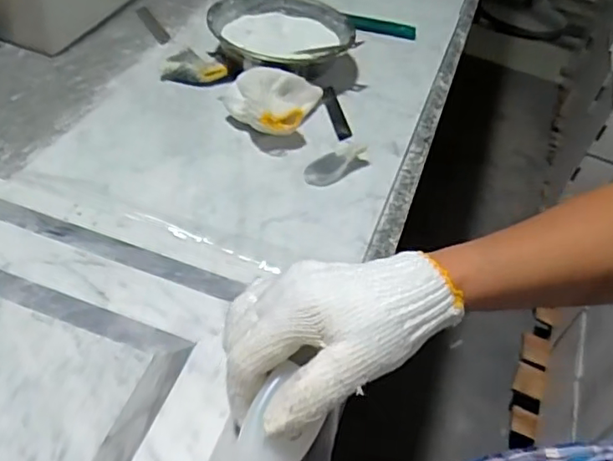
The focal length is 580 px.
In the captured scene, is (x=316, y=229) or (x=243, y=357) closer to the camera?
(x=243, y=357)

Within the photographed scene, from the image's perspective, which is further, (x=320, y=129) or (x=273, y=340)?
(x=320, y=129)

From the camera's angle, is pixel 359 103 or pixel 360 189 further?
pixel 359 103

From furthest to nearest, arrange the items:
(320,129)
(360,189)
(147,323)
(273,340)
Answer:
1. (320,129)
2. (360,189)
3. (147,323)
4. (273,340)

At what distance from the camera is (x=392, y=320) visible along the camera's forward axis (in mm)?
320

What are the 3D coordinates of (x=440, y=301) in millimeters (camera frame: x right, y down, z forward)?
(74, 40, 332)

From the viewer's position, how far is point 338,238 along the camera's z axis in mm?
502

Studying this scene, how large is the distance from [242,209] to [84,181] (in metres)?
0.141

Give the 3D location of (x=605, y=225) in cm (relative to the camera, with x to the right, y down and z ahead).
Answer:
(18.3, -0.3, 36.9)

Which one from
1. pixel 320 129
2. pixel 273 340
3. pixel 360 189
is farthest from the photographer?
pixel 320 129

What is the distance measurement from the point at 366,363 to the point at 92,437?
16.6 cm

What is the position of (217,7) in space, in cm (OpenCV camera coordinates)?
(-10.6, -26.3, 67.7)

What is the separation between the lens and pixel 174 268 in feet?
1.422

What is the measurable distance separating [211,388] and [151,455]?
5.3 centimetres

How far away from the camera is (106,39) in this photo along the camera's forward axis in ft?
2.388

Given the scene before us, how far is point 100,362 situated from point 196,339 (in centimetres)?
6.3

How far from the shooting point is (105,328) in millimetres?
389

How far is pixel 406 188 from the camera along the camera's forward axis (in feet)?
1.899

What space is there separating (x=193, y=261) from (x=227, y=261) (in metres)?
0.026

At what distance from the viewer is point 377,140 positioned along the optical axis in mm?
609

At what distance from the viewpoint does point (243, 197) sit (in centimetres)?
51.8

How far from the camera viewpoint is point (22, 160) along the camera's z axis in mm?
527

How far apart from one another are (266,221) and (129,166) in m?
0.141
